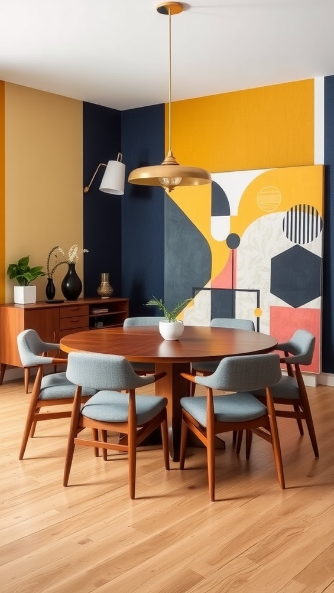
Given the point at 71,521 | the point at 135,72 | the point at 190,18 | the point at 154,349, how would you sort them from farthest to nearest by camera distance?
1. the point at 135,72
2. the point at 190,18
3. the point at 154,349
4. the point at 71,521

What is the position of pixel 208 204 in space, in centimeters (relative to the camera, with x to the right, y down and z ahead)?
(43, -95, 631)

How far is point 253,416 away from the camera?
322 cm

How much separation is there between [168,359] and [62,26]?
105 inches

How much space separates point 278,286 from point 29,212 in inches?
102

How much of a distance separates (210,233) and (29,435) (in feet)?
9.93

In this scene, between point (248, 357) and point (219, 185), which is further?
point (219, 185)

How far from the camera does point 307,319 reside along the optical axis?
5716mm

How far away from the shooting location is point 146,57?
201 inches

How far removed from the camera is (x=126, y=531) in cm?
276

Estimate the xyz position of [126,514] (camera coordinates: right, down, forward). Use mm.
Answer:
(-195, 1056, 2947)

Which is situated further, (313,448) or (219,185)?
(219,185)

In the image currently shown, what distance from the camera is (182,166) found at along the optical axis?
12.1 feet

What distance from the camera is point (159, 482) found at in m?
3.36

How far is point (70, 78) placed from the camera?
226 inches

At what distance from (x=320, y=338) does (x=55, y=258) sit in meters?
2.83

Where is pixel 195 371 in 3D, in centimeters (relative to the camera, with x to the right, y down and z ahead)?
(20, 53, 433)

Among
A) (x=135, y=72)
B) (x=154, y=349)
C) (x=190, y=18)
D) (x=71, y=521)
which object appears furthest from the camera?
(x=135, y=72)

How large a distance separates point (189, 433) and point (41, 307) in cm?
224

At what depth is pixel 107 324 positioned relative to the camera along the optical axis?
21.5 ft

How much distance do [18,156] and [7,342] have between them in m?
1.85

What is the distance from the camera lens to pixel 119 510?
3.00 m
